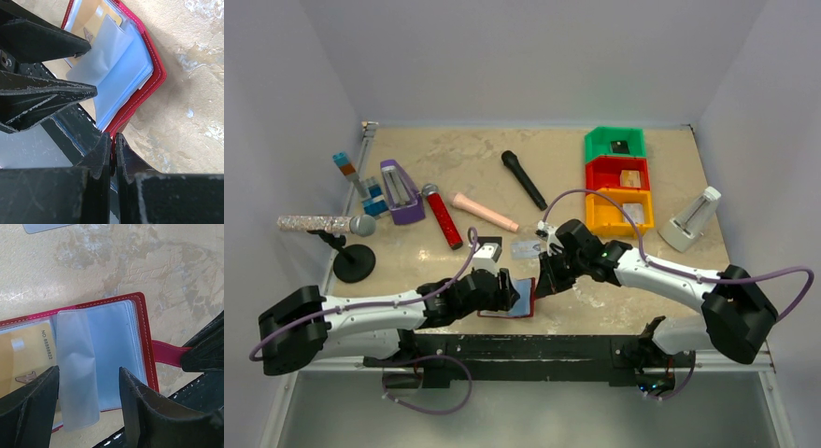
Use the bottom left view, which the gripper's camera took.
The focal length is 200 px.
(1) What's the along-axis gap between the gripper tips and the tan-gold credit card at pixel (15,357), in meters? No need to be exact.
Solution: Roughly 0.01 m
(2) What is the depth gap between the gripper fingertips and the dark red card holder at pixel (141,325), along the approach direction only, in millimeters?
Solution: Roughly 34 mm
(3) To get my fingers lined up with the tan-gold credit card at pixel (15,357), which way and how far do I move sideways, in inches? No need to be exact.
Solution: Left: 2 in
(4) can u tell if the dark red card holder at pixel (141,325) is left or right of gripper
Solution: Right
